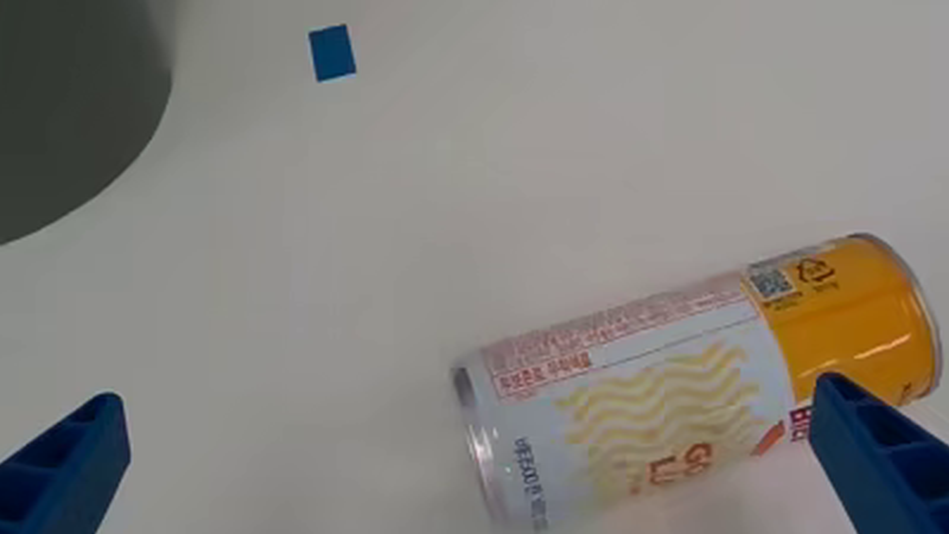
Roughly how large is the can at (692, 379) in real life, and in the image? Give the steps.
Real size: about 13.3 cm
Endpoints: (471, 451), (927, 305)
Size in pixels = sqrt((927 - 471)^2 + (451 - 305)^2) = 479 px
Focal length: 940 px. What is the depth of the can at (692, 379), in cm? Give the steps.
Depth = focal length * real size / size in pixels = 940 * 13.3 / 479 = 26.1 cm
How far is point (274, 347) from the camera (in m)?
0.33
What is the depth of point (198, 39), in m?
0.46
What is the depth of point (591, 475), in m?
0.25
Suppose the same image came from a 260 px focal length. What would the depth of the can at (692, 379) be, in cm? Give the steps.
Depth = focal length * real size / size in pixels = 260 * 13.3 / 479 = 7.2 cm
